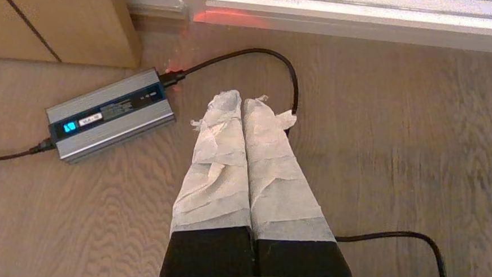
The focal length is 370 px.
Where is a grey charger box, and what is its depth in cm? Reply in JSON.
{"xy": [113, 114], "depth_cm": 70.8}
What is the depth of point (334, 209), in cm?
70.6
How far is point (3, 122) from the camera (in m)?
0.760
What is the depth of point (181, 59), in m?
0.804
